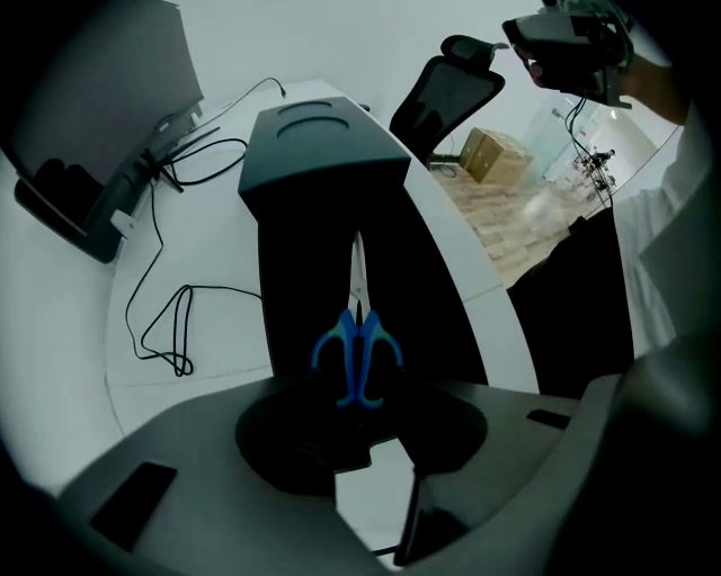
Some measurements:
Q1. The surface at (311, 171) — depth? Roughly is fine.
A1. 0.12 meters

Q2. The cardboard box at pixel (496, 152) — depth? Roughly is fine.
A2. 0.99 meters

Q3. The surface at (238, 223) — depth? Roughly is fine.
A3. 0.18 meters

Q4. The surface at (220, 215) — depth? Roughly is fine.
A4. 0.19 meters

Q5. The surface at (207, 258) — depth? Roughly is fine.
A5. 0.17 meters

Q6. The surface at (356, 160) — depth? Roughly is fine.
A6. 0.12 meters

